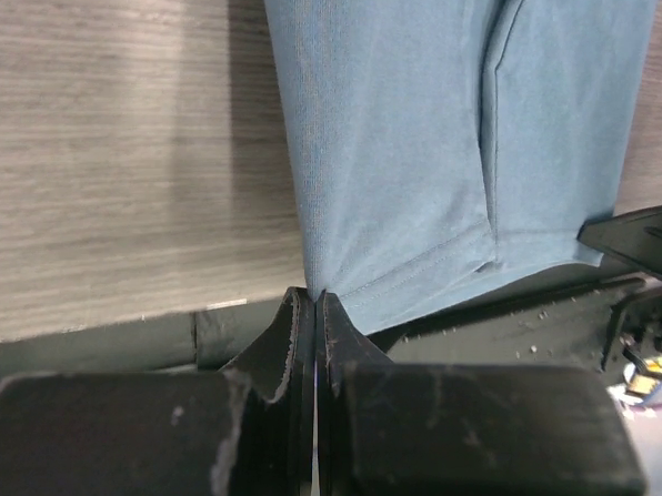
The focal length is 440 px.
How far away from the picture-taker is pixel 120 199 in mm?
163

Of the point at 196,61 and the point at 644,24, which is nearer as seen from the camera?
the point at 196,61

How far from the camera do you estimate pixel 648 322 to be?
0.388 m

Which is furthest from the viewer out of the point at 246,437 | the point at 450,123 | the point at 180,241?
the point at 450,123

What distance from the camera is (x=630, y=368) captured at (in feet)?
1.345

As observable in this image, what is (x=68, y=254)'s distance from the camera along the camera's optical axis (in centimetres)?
16.0

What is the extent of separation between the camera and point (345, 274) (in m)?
0.182

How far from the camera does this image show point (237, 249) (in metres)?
0.192

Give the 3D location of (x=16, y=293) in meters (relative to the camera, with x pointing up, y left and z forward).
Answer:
(-0.017, 0.115, 0.156)

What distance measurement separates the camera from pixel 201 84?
0.164m

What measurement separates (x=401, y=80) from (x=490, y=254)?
0.114 metres

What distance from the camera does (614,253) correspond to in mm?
278

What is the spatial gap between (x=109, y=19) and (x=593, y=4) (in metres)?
0.227

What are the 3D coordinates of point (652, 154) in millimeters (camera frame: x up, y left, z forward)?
(69, -237, 323)

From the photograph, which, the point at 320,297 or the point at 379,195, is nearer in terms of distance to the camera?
the point at 320,297

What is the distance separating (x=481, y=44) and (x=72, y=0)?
0.166 metres

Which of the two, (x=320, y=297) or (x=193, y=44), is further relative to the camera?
(x=193, y=44)

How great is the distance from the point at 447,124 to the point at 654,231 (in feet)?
0.528

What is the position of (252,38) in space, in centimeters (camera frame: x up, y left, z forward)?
(8.1, 3.0, 16.7)

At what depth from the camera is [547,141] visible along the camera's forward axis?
23.8 cm

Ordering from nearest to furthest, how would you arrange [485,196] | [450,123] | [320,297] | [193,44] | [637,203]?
[320,297]
[193,44]
[450,123]
[485,196]
[637,203]

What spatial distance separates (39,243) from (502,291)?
0.894 ft

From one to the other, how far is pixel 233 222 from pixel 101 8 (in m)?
0.089
